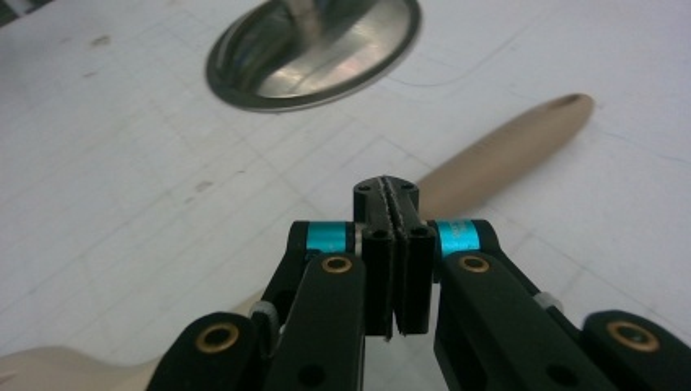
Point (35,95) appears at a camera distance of 11in.
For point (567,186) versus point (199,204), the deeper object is point (199,204).
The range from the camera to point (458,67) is 7in.
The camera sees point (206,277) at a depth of 6in.
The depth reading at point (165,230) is 7in.
